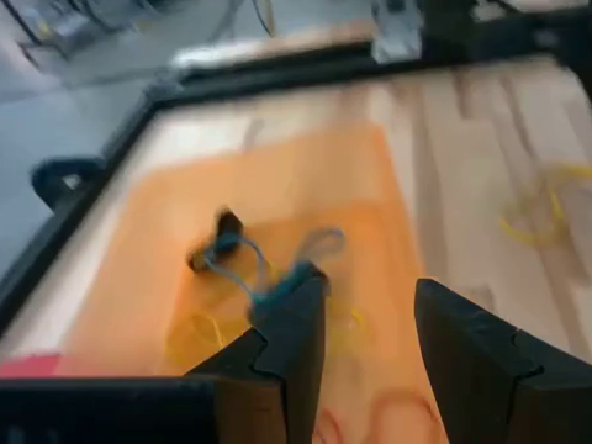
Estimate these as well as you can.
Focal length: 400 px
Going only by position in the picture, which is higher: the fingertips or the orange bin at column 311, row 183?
the orange bin at column 311, row 183

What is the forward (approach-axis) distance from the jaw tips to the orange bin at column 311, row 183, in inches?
9.0

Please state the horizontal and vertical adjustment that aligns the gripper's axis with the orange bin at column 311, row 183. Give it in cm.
left by 3.1, down by 2.5

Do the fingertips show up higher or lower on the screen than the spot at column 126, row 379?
higher

